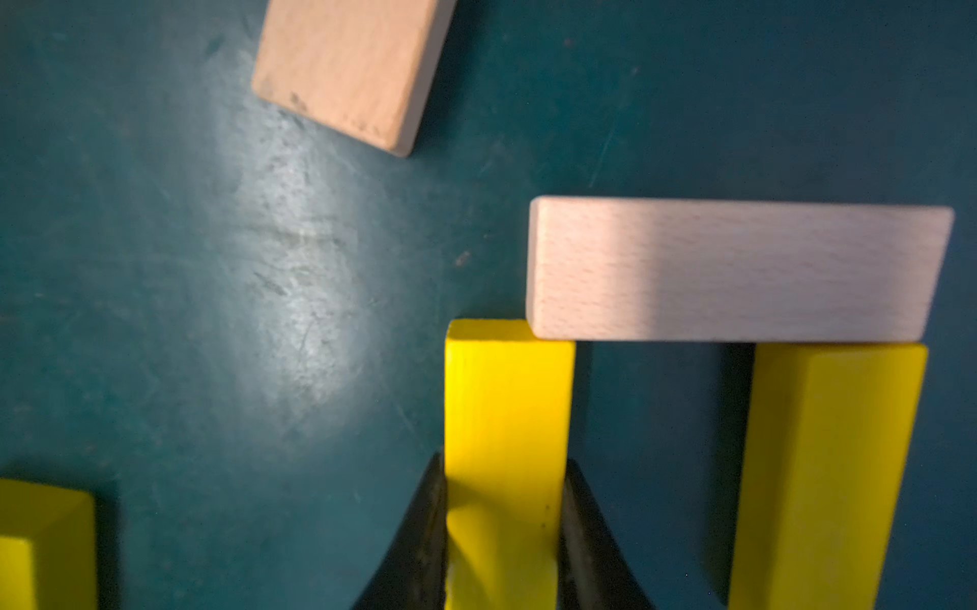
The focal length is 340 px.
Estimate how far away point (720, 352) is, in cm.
9.3
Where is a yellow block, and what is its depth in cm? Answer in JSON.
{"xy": [507, 371], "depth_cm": 7.3}
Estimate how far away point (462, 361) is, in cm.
7.2
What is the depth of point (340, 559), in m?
0.103
